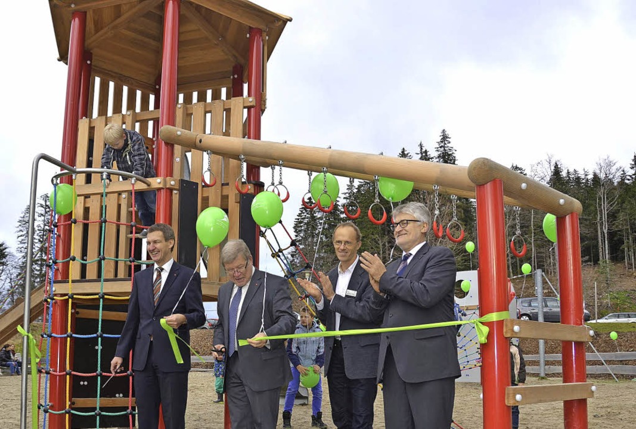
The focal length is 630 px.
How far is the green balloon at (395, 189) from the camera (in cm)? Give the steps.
Opposite edges: (378, 183), (413, 188)
Real size ≈ 25.8 cm
Size in the image = √((413 - 378)² + (188 - 183)²) = 35 px
Depth = focal length · real size / size in the image = 630 · 25.8 / 35 = 464.4 cm
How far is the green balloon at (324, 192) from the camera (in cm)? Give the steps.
Opposite edges: (325, 172), (325, 208)
Real size ≈ 30.2 cm
Size in the image = 208 - 172 = 36 px
Depth = focal length · real size / size in the image = 630 · 30.2 / 36 = 528.5 cm
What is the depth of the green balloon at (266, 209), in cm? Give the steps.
Opposite edges: (266, 190), (266, 228)
Real size ≈ 31.5 cm
Size in the image = 228 - 190 = 38 px
Depth = focal length · real size / size in the image = 630 · 31.5 / 38 = 522.2 cm
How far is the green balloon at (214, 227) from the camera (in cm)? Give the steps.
Opposite edges: (212, 206), (212, 247)
Real size ≈ 35.2 cm
Size in the image = 247 - 206 = 41 px
Depth = focal length · real size / size in the image = 630 · 35.2 / 41 = 540.9 cm
